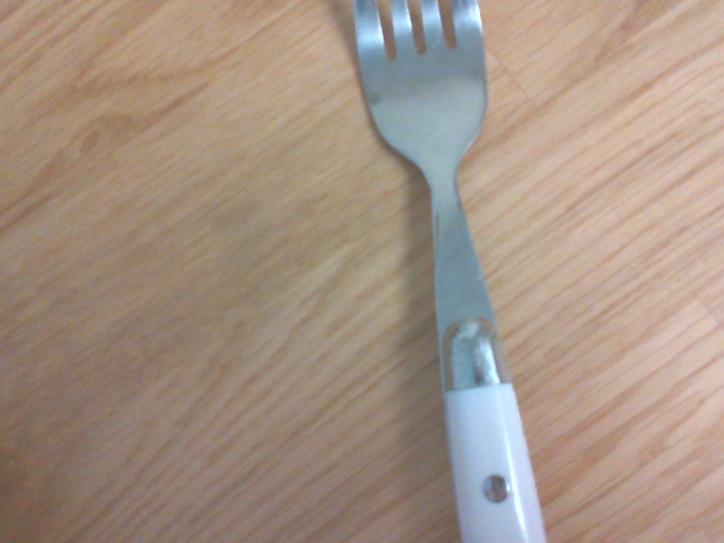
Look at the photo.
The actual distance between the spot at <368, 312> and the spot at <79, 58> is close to 9.0 centimetres.
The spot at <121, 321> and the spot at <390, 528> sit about 7.1 centimetres from each other.
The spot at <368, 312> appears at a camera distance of 16.3 centimetres.
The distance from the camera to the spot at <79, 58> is 17.8 centimetres.
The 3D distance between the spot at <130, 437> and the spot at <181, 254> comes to 4.0 centimetres.
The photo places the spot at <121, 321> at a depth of 16.8 centimetres.
